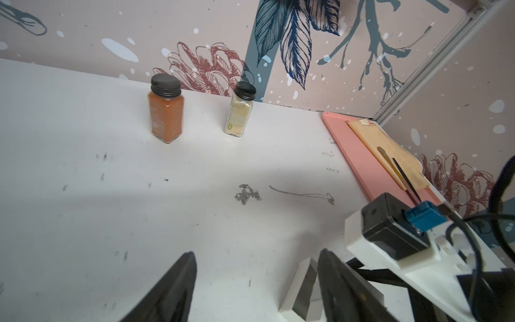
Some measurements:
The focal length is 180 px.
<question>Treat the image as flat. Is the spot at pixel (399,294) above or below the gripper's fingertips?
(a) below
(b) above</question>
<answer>(a)</answer>
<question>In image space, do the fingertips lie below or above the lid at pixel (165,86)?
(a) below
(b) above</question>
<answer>(a)</answer>
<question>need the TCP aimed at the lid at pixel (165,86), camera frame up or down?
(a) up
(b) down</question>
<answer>(a)</answer>
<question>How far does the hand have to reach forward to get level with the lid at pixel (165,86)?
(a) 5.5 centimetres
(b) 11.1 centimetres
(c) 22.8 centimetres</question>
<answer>(c)</answer>
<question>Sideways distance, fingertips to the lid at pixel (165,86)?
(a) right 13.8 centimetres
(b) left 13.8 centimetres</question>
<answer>(b)</answer>
